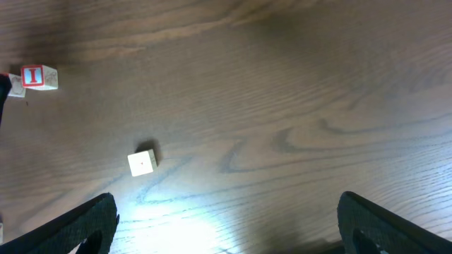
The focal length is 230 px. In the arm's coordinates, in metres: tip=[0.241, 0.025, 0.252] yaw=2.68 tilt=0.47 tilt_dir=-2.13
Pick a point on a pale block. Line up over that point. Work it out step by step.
Pale block: at (18, 90)
Where the gripper would land: (216, 154)
Error right in the picture ≈ -0.292 m
Error up in the picture ≈ 0.094 m
Picture right, in the arm's axes = (cos(yaw), sin(yaw)) = (cos(2.68), sin(2.68)) = (-0.895, 0.445)
Picture up, in the arm's axes = (-sin(yaw), cos(yaw)) = (-0.445, -0.895)
Move = error right * picture right + error up * picture up = -0.292 * (-0.895, 0.445) + 0.094 * (-0.445, -0.895) = (0.220, -0.214) m
Goal = tip + move = (0.241, 0.025) + (0.220, -0.214) = (0.461, -0.189) m
Length of the move = sqrt(0.220^2 + (-0.214)^2) = 0.307 m
Lined up to begin with (within 0.02 m)? 0.307 >= 0.02, so no
